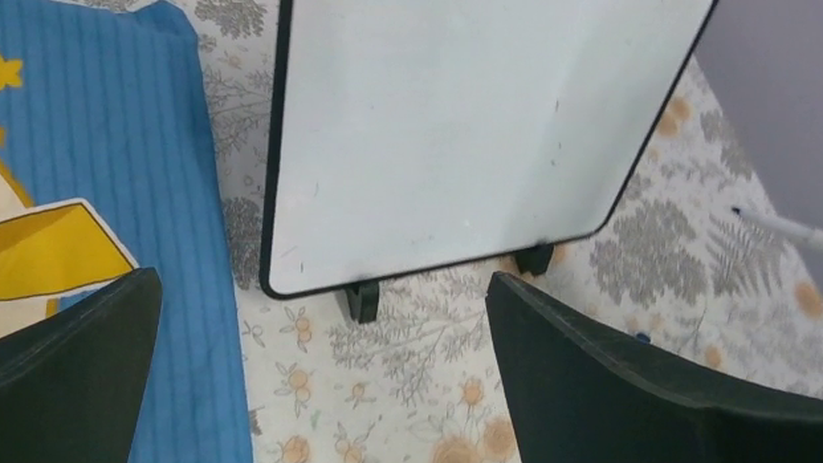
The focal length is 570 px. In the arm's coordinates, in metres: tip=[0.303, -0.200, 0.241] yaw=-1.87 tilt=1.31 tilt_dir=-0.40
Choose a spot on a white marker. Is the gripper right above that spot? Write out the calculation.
White marker: pixel (810, 236)
Where the gripper would land: (199, 387)
Gap right in the picture ≈ 0.235 m
Gap up in the picture ≈ 0.049 m
Picture right, in the arm's axes = (cos(yaw), sin(yaw)) = (cos(-1.87), sin(-1.87)) = (-0.295, -0.956)
Picture up, in the arm's axes = (-sin(yaw), cos(yaw)) = (0.956, -0.295)
Move = gap right × picture right + gap up × picture up = 0.235 × (-0.295, -0.956) + 0.049 × (0.956, -0.295) = (-0.022, -0.239) m
Goal = tip + move = (0.303, -0.200) + (-0.022, -0.239) = (0.281, -0.439) m
Length of the move = √((-0.022)² + (-0.239)²) = 0.240 m
Lined up (within 0.02 m)? 0.240 ≥ 0.02, so no
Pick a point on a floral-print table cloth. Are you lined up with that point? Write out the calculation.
Floral-print table cloth: pixel (381, 429)
Where the gripper would land: (199, 387)
Gap right in the picture ≈ 0.124 m
Gap up in the picture ≈ -0.020 m
Picture right, in the arm's axes = (cos(yaw), sin(yaw)) = (cos(-1.87), sin(-1.87)) = (-0.295, -0.956)
Picture up, in the arm's axes = (-sin(yaw), cos(yaw)) = (0.956, -0.295)
Move = gap right × picture right + gap up × picture up = 0.124 × (-0.295, -0.956) + (-0.020) × (0.956, -0.295) = (-0.056, -0.113) m
Goal = tip + move = (0.303, -0.200) + (-0.056, -0.113) = (0.247, -0.313) m
Length of the move = √((-0.056)² + (-0.113)²) = 0.126 m
Lined up (within 0.02 m)? 0.126 ≥ 0.02, so no
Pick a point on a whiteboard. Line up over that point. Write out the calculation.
Whiteboard: pixel (475, 77)
Where the gripper would land: (199, 387)
Gap right in the picture ≈ 0.118 m
Gap up in the picture ≈ 0.157 m
Picture right, in the arm's axes = (cos(yaw), sin(yaw)) = (cos(-1.87), sin(-1.87)) = (-0.295, -0.956)
Picture up, in the arm's axes = (-sin(yaw), cos(yaw)) = (0.956, -0.295)
Move = gap right × picture right + gap up × picture up = 0.118 × (-0.295, -0.956) + 0.157 × (0.956, -0.295) = (0.115, -0.159) m
Goal = tip + move = (0.303, -0.200) + (0.115, -0.159) = (0.418, -0.359) m
Length of the move = √(0.115² + (-0.159)²) = 0.196 m
Lined up before the move (within 0.02 m)? 0.196 ≥ 0.02, so no
